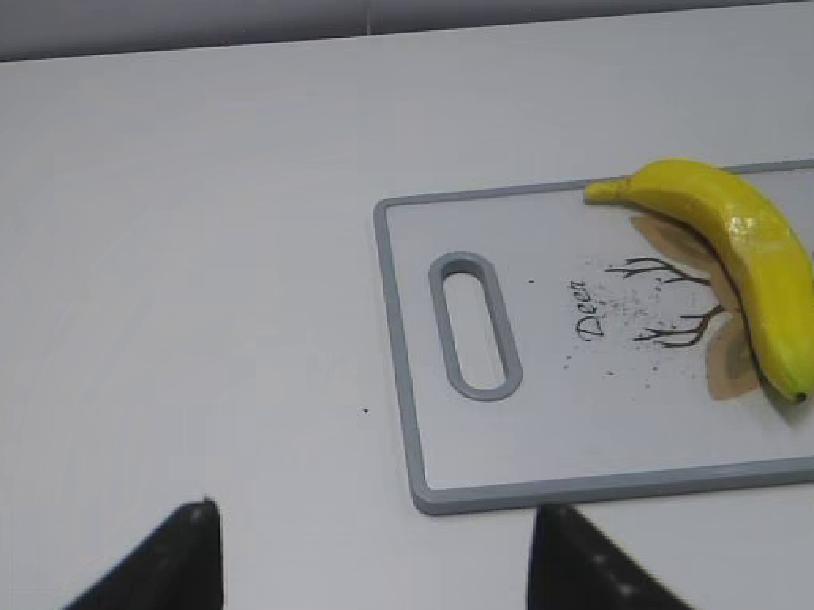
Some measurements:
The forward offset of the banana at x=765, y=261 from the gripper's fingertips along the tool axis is 31.3 cm.
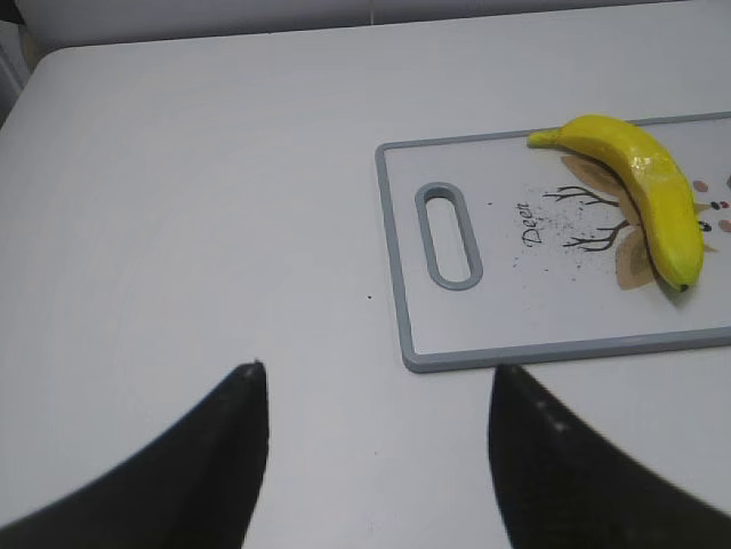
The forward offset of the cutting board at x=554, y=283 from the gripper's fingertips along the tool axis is 27.4 cm.
